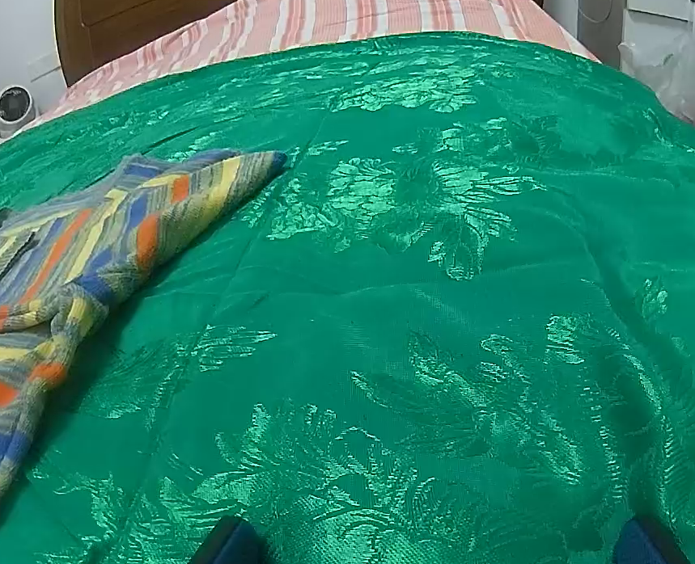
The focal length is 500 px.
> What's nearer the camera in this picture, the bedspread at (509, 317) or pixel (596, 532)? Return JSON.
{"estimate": "pixel (596, 532)"}
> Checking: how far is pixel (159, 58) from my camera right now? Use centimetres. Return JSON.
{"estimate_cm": 150.0}
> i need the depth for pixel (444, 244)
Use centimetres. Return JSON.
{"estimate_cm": 18.6}
